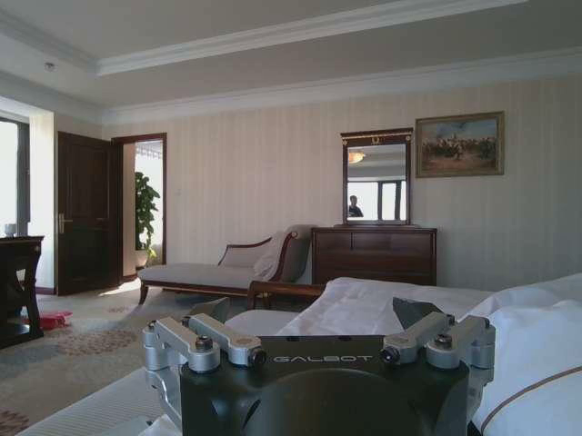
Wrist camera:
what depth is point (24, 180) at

From the viewpoint of this photo, point (24, 180) is 4.70 meters away.

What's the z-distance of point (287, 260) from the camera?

The depth of point (287, 260) is 3.39 meters.

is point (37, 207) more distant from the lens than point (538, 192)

yes

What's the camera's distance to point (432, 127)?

The depth of point (432, 127) is 3.57 meters.

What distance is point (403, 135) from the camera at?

Along the camera's viewing axis, point (403, 135) is 3.61 meters out.

